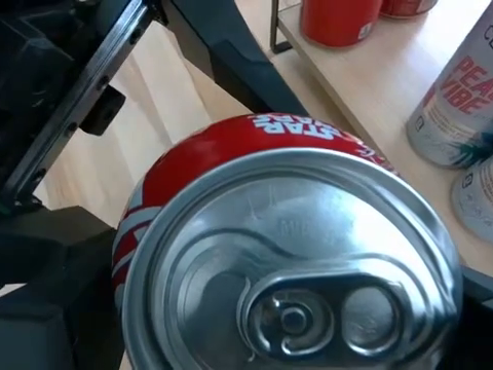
Prompt: If a tool sweeps the silver lid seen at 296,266 rightward in the camera image, does the silver lid get closer to the slim energy drink can seen at 492,87?
Response: yes

Prompt: After turning the image a quarter turn counterclockwise, would the silver lid sit above or below the slim energy drink can seen at 492,87?
Response: below

Prompt: A robot must accept the correct claim about distance to the camera. Which does it accept: the slim energy drink can seen at 492,87 is nearer or the silver lid is nearer?
Response: the silver lid is nearer

Prompt: Does a rightward nudge carry the red can seen at 337,21 toward the centre or away from the centre of the image?
Response: away from the centre

Prompt: Rebuilding this photo as paper cutout layers, should the red can seen at 337,21 be placed behind the slim energy drink can seen at 492,87?
Response: yes

Prompt: In a depth map coloured red for near and blue for far, would the red can seen at 337,21 be redder than the silver lid?
Response: no

